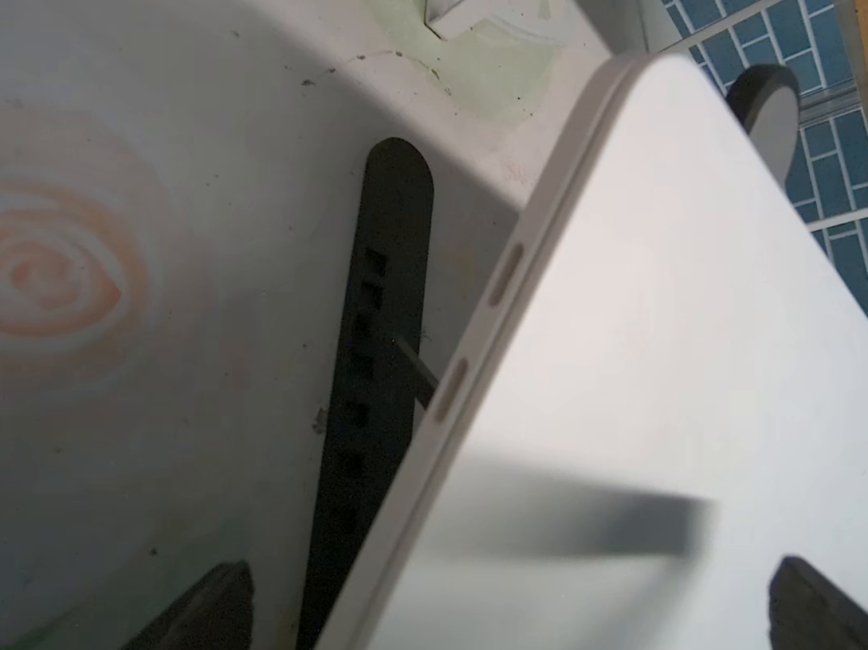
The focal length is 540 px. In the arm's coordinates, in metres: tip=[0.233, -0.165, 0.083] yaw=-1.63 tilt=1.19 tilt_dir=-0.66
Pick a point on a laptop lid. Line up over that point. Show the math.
Laptop lid: at (670, 373)
Going straight down, the gripper lands at: (285, 540)
Error right in the picture ≈ -0.003 m
Error up in the picture ≈ 0.026 m
Picture right, in the arm's axes = (cos(yaw), sin(yaw)) = (cos(-1.63), sin(-1.63)) = (-0.059, -0.998)
Picture up, in the arm's axes = (-sin(yaw), cos(yaw)) = (0.998, -0.059)
Move = error right × picture right + error up × picture up = -0.003 × (-0.059, -0.998) + 0.026 × (0.998, -0.059) = (0.026, 0.001) m
New position = tip + move = (0.233, -0.165) + (0.026, 0.001) = (0.259, -0.164) m
Distance to move = √(0.026² + 0.001²) = 0.026 m
Already lined up (within 0.02 m)? 0.026 ≥ 0.02, so no
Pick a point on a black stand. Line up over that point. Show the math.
Black stand: at (377, 290)
Going straight down, the gripper lands at: (285, 540)
Error right in the picture ≈ 0.015 m
Error up in the picture ≈ 0.064 m
Picture right, in the arm's axes = (cos(yaw), sin(yaw)) = (cos(-1.63), sin(-1.63)) = (-0.059, -0.998)
Picture up, in the arm's axes = (-sin(yaw), cos(yaw)) = (0.998, -0.059)
Move = error right × picture right + error up × picture up = 0.015 × (-0.059, -0.998) + 0.064 × (0.998, -0.059) = (0.063, -0.019) m
New position = tip + move = (0.233, -0.165) + (0.063, -0.019) = (0.296, -0.184) m
Distance to move = √(0.063² + (-0.019)²) = 0.066 m
Already lined up (within 0.02 m)? 0.066 ≥ 0.02, so no
